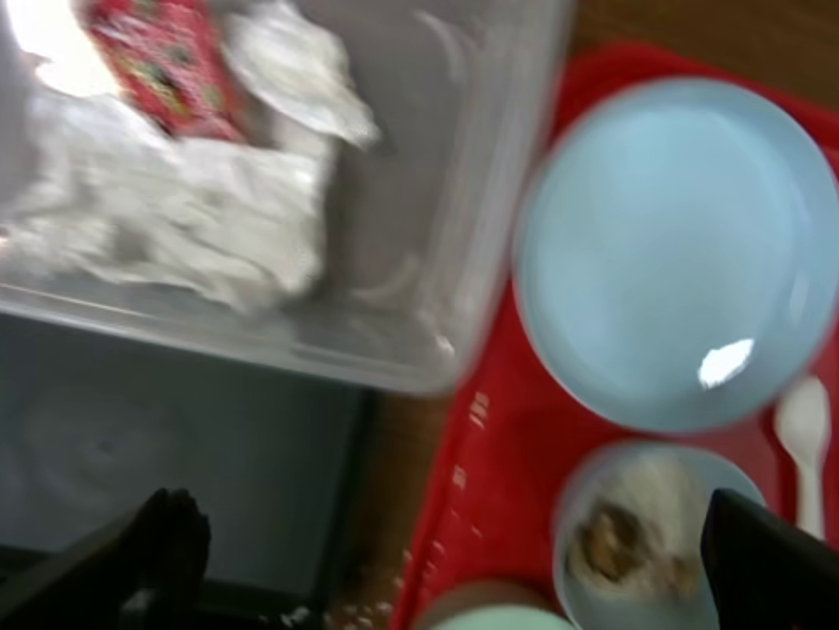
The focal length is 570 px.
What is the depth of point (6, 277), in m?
0.220
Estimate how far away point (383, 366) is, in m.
0.219
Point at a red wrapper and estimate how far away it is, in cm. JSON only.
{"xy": [158, 41], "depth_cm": 24.4}
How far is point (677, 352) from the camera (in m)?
0.324
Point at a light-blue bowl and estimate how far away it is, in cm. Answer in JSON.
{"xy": [682, 252], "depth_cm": 31.6}
